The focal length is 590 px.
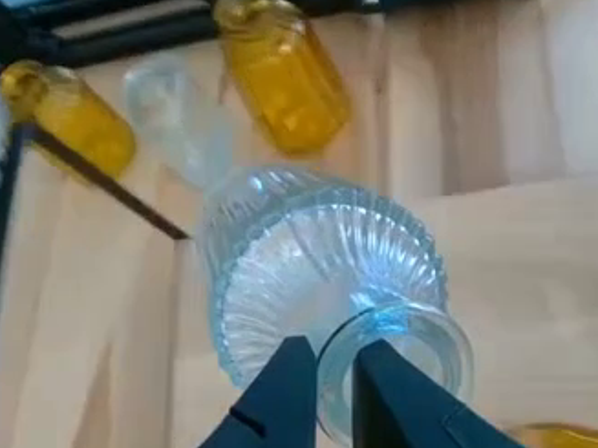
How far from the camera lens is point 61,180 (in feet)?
1.570

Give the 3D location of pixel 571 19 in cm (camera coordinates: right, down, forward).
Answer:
(17.1, -12.8, 38.8)

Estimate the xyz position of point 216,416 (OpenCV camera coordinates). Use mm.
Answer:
(-44, 102, 308)

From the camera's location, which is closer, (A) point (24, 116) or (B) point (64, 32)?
(A) point (24, 116)

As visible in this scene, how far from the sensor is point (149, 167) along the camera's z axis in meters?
0.453

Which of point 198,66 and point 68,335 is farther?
point 198,66

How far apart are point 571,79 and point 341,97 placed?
5.50 inches

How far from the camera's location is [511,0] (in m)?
0.408

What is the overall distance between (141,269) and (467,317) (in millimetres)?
232

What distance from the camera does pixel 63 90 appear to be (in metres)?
0.405

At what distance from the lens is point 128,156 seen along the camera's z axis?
18.08 inches

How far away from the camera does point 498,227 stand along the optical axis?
0.989ft

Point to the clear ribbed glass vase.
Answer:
(320,280)

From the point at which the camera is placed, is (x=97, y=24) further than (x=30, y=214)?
Yes

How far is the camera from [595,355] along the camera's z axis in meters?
0.265

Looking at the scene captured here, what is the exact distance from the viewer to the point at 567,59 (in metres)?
0.378

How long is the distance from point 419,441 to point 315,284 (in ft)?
0.217

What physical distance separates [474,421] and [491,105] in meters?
0.340
